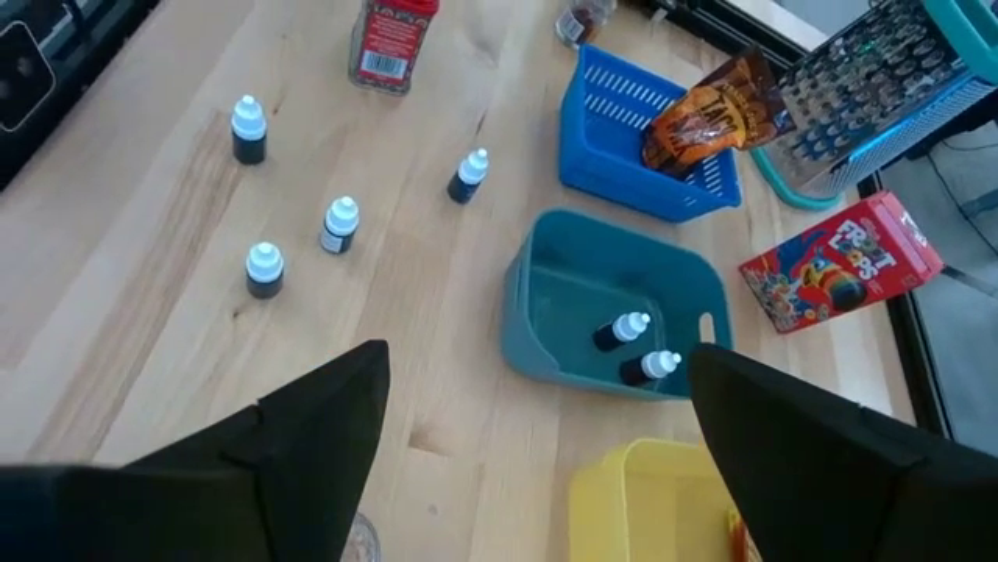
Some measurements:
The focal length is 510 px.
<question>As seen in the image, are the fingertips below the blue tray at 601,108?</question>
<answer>yes</answer>
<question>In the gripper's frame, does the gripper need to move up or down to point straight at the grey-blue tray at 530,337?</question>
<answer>down</answer>
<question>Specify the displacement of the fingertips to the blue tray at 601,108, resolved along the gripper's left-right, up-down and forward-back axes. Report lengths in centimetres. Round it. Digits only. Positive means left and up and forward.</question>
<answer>[-8, 4, 39]</answer>
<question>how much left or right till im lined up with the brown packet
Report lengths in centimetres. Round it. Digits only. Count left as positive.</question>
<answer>-17</answer>
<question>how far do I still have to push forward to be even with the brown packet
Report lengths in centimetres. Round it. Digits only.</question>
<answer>35</answer>
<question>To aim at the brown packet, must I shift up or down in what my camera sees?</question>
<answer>up</answer>
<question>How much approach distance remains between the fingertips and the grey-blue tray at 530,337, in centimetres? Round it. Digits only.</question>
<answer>16</answer>
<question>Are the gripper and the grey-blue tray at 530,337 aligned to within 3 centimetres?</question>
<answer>no</answer>
